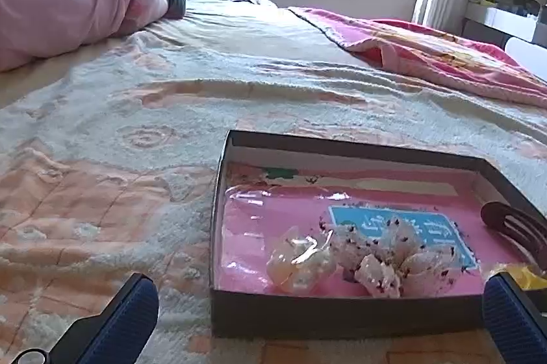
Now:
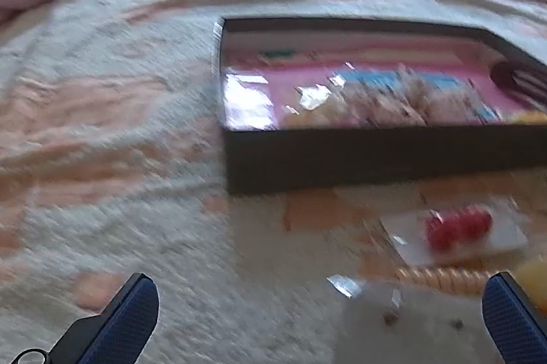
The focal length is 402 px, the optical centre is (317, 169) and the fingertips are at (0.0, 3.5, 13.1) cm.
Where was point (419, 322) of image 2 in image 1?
out of view
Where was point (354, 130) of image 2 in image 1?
[330, 299]
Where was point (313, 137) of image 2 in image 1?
[292, 302]
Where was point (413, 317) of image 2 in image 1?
out of view
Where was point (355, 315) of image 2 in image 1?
out of view
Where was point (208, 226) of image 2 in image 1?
out of view
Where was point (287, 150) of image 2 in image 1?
[266, 311]
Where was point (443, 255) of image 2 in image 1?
out of view
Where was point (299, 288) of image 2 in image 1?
out of view
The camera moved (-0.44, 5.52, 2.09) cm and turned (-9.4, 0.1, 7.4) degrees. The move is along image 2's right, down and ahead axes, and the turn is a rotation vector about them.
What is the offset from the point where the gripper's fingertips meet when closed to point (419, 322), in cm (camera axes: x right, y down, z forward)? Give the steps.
In image 1: out of view, so can't triangulate
Depth ≈ 13.0 cm
Right of the camera ≈ 3.6 cm
Down from the camera ≈ 5.4 cm
From the fingertips = (right, down, depth) - fingertips = (3.6, 5.4, 13.0) - (0.0, 3.5, 13.1) = (3.6, 1.9, -0.1) cm
Between the fingers? maybe
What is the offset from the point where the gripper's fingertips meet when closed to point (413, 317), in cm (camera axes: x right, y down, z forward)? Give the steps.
In image 1: out of view, so can't triangulate
Depth ≈ 13.0 cm
Right of the camera ≈ 3.4 cm
Down from the camera ≈ 5.1 cm
From the fingertips = (right, down, depth) - fingertips = (3.4, 5.1, 13.0) - (0.0, 3.5, 13.1) = (3.4, 1.6, -0.1) cm
Between the fingers? maybe
